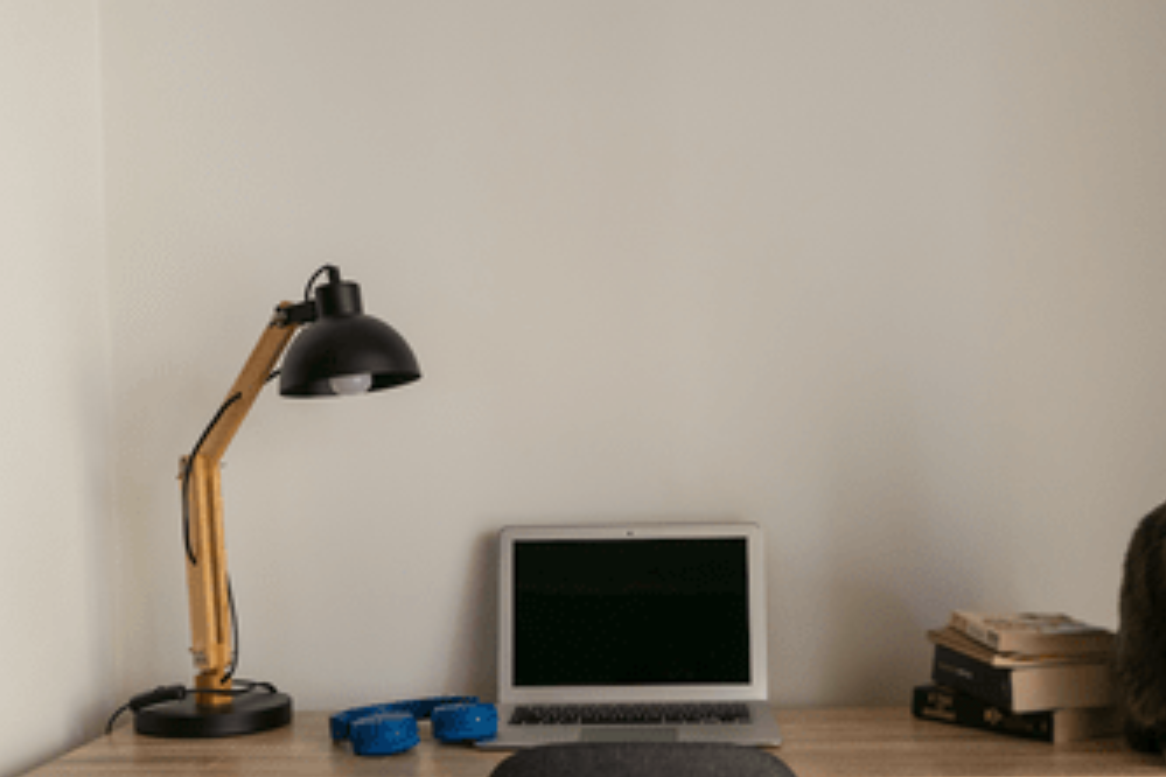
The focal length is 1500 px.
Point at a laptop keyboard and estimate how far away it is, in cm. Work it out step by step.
Pixel: (628, 715)
Endpoints: (512, 715), (747, 712)
Size in the image = √((747 - 512)² + (715 - 712)²) = 235 px
Actual size ≈ 27.5 cm
Distance = focal length · actual size / size in the image = 1500 · 27.5 / 235 = 175.5 cm
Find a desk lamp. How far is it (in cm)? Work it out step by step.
Pixel: (211, 600)
Endpoints: (176, 736), (337, 271)
Size in the image = √((337 - 176)² + (736 - 271)²) = 492 px
Actual size ≈ 56.7 cm
Distance = focal length · actual size / size in the image = 1500 · 56.7 / 492 = 172.9 cm
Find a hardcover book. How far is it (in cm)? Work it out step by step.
Pixel: (1010, 719)
Endpoints: (915, 705), (1118, 729)
Size in the image = √((1118 - 915)² + (729 - 705)²) = 204 px
Actual size ≈ 23.2 cm
Distance = focal length · actual size / size in the image = 1500 · 23.2 / 204 = 170.6 cm
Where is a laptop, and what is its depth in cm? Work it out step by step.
Pixel: (632, 635)
Endpoints: (498, 635), (765, 635)
Size in the image = 765 - 498 = 267 px
Actual size ≈ 32.6 cm
Distance = focal length · actual size / size in the image = 1500 · 32.6 / 267 = 183.1 cm
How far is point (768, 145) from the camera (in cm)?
188.4
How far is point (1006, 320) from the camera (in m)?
1.889
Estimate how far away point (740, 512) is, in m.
1.914
